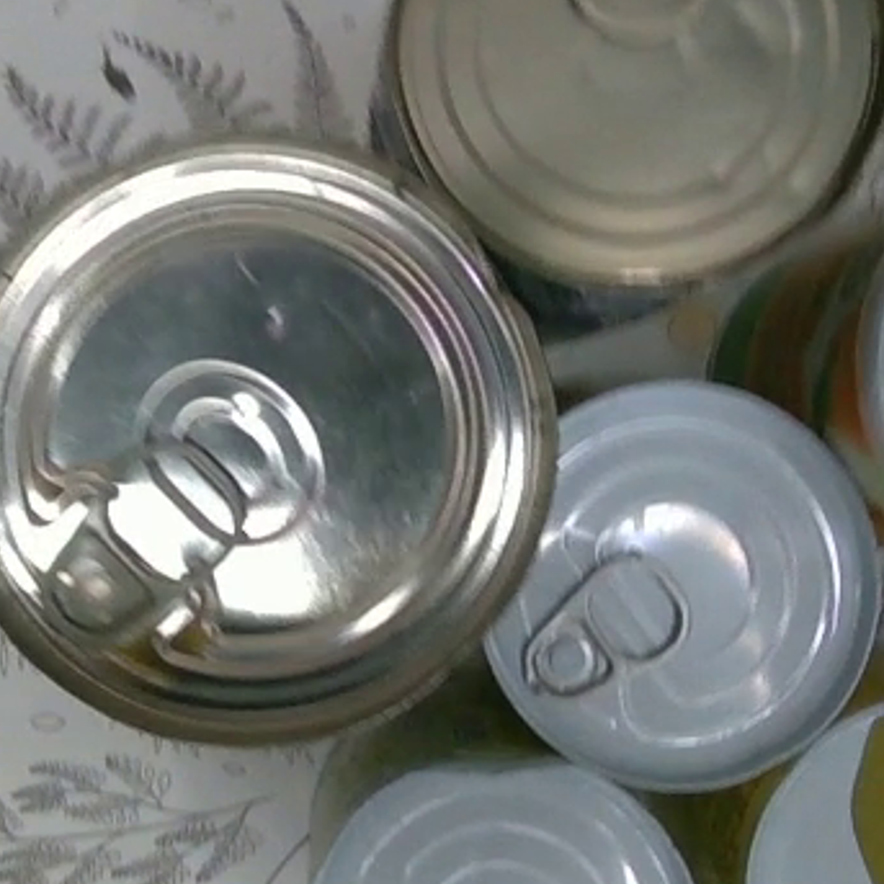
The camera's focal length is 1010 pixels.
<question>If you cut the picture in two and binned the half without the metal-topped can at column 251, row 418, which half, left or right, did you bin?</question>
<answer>right</answer>
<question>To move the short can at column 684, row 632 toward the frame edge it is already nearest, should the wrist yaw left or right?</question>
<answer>left</answer>
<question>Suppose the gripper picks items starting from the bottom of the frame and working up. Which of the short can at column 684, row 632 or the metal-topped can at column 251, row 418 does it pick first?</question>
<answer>the short can</answer>
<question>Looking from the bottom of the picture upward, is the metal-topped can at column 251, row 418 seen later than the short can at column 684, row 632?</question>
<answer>yes</answer>
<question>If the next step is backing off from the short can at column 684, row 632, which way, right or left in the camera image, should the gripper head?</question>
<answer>left</answer>
